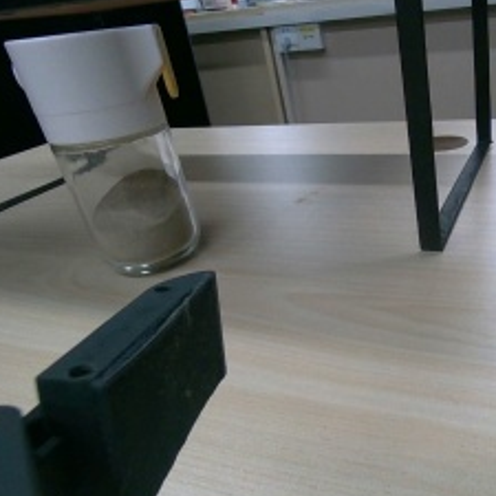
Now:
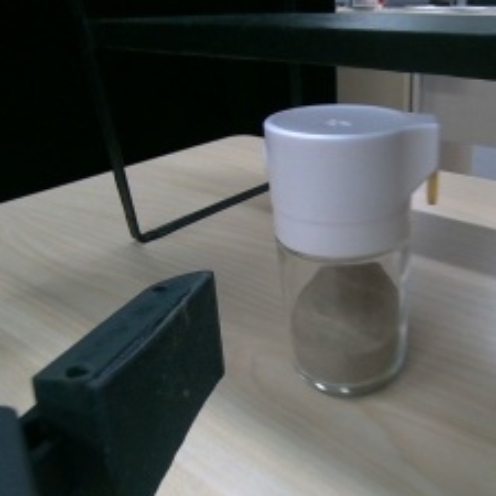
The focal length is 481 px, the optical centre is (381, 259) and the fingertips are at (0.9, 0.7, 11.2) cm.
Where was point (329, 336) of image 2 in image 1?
[121, 222]
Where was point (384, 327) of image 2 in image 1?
[167, 207]
